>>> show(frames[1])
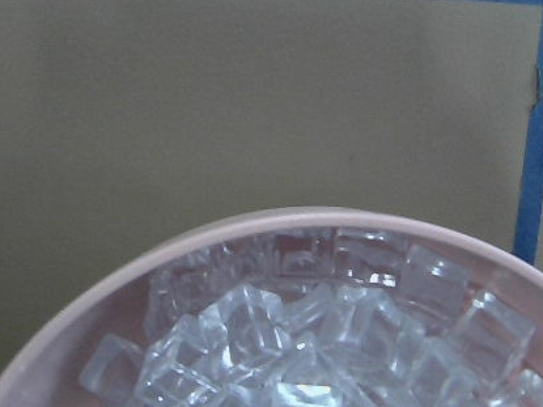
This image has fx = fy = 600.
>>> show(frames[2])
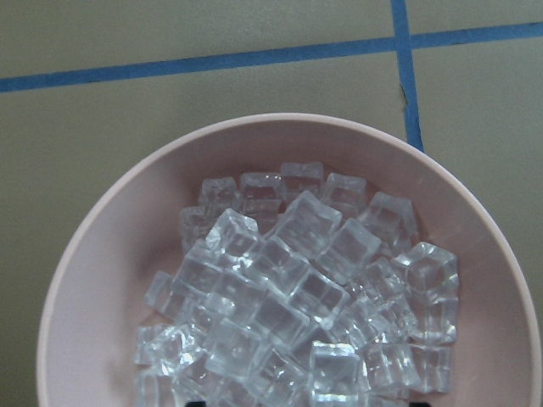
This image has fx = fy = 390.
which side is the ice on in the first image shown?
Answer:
right
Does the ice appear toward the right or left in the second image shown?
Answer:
right
